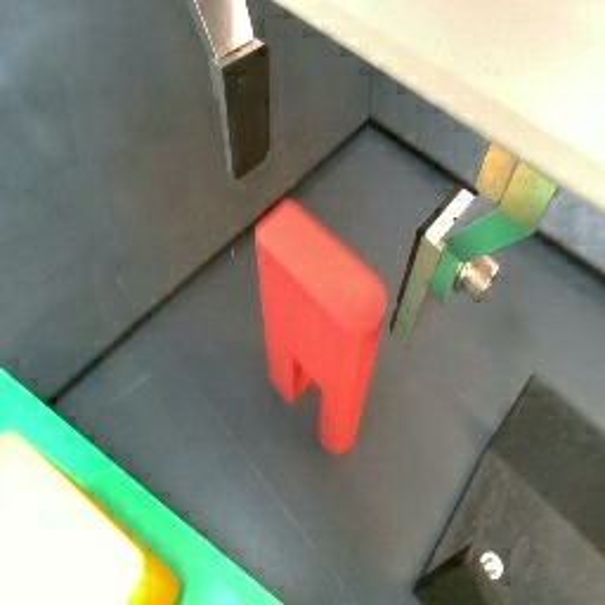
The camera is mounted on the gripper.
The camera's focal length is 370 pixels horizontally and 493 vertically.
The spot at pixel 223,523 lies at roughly 20 centimeters from the camera.
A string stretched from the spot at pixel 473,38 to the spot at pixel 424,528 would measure 19 centimeters.
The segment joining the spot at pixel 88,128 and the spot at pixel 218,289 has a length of 12 centimeters.
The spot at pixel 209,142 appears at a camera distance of 28 centimeters.
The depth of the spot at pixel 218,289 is 28 centimeters.
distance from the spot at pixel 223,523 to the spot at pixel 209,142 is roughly 20 centimeters
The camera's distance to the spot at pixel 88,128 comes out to 24 centimeters.
